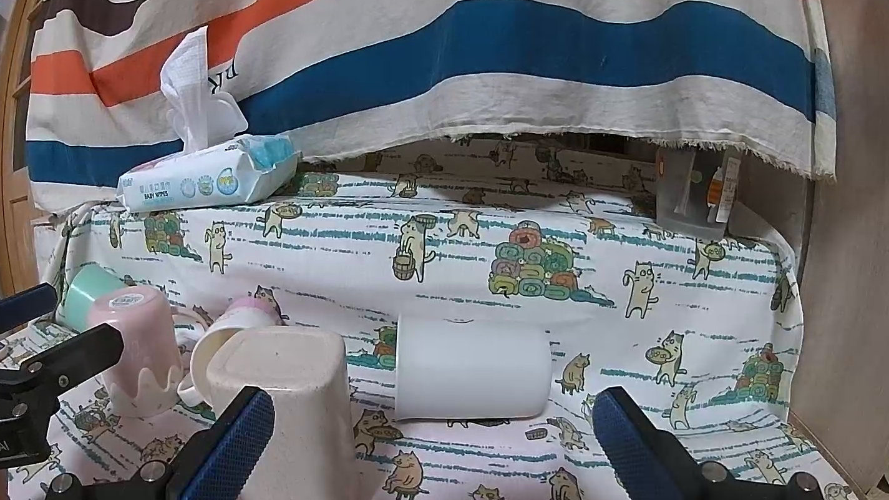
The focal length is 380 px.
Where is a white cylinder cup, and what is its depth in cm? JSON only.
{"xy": [473, 375], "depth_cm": 25.2}
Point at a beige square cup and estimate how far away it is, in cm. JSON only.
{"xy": [295, 425], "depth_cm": 15.0}
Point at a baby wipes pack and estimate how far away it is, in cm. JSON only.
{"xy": [204, 178], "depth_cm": 31.9}
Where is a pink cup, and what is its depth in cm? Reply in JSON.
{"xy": [139, 356], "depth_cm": 22.8}
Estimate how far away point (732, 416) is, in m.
0.29
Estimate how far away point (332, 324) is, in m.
0.35
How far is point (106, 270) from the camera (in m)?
0.38
